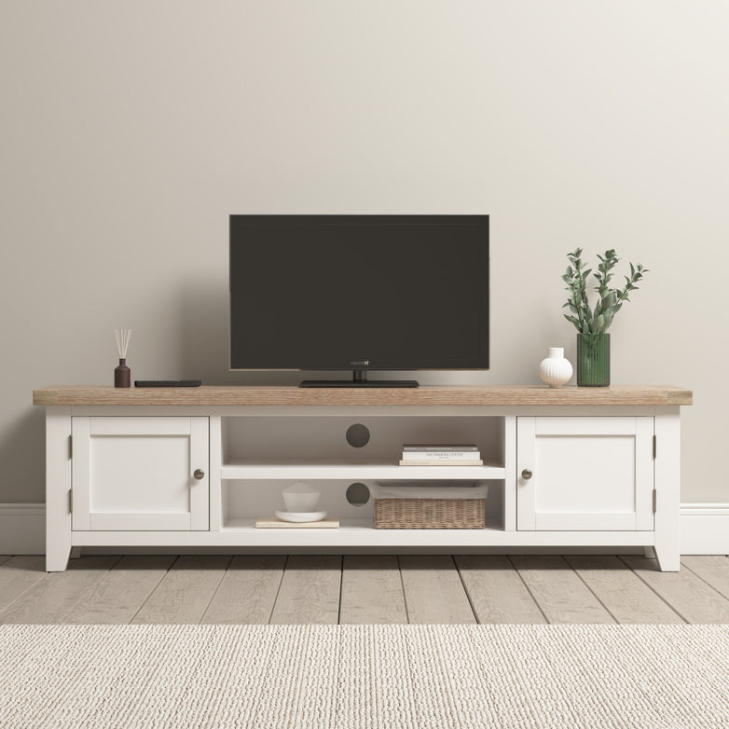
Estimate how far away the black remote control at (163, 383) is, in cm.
295.3
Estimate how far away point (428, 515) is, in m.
2.908
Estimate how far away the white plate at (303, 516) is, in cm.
292.6
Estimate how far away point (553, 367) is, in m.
2.986
